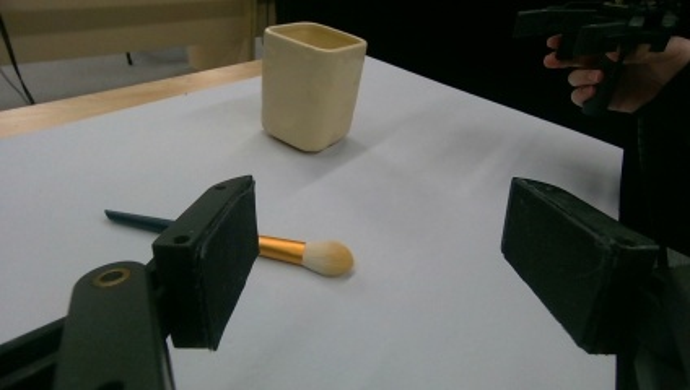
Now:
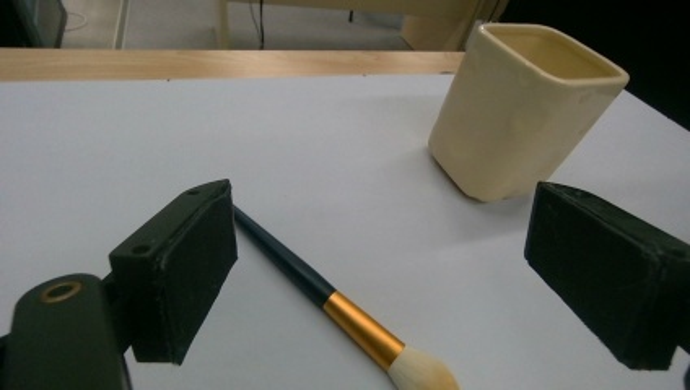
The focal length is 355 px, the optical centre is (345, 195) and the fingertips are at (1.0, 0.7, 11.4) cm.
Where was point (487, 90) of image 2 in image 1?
[289, 70]
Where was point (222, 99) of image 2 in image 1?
[59, 145]
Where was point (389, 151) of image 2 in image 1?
[235, 141]
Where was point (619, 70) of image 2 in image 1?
[359, 39]
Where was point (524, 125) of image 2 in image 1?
[321, 87]
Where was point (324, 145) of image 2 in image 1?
[181, 152]
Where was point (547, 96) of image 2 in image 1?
[325, 63]
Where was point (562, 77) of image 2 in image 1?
[329, 48]
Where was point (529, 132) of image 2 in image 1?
[326, 90]
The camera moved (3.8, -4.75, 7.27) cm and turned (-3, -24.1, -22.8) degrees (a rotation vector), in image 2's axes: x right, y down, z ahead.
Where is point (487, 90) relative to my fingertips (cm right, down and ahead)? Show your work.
Match in image 1: (289, 70)
Lens distortion: small
Without the rotation = (289, 70) rotated by (3, 24.1, 22.8) degrees = (500, 60)
Parallax in y = 60 - 90 = -30 px
Pixels from centre = 60 - 195 = -135 px
Depth = (focal length × move down - pixels from centre × move ahead) / parallax = (355 × (-4.75) - (-135) × 7.27) / (-30) = (-1686.25 - (-981.45)) / (-30) = -704.8 / (-30) = 23.5 cm
Right of the camera = (x - centre x) × depth / focal length = (487 - 345) × 23.5 / 355 = 9.4 cm
Down from the camera = (y - centre y) × depth / focal length = (90 - 195) × 23.5 / 355 = -7.0 cm
From the fingertips = (right, down, depth) - fingertips = (9.4, -7.0, 23.5) - (1.0, 0.7, 11.4) = (8.4, -7.7, 12.1) cm
If I closed now, would that point be between the fingertips? no
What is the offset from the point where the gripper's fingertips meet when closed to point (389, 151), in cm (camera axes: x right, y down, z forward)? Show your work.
Match in image 1: (235, 141)
Lens distortion: small
Without the rotation = (235, 141) rotated by (3, 24.1, 22.8) degrees = (416, 115)
Parallax in y = 115 - 151 = -36 px
Pixels from centre = 115 - 195 = -80 px
Depth = (focal length × move down - pixels from centre × move ahead) / parallax = (355 × (-4.75) - (-80) × 7.27) / (-36) = (-1686.25 - (-581.6)) / (-36) = -1104.65 / (-36) = 30.7 cm
Right of the camera = (x - centre x) × depth / focal length = (389 - 345) × 30.7 / 355 = 3.8 cm
Down from the camera = (y - centre y) × depth / focal length = (151 - 195) × 30.7 / 355 = -3.8 cm
From the fingertips = (right, down, depth) - fingertips = (3.8, -3.8, 30.7) - (1.0, 0.7, 11.4) = (2.8, -4.5, 19.3) cm
If I closed now, would that point be between the fingertips? no
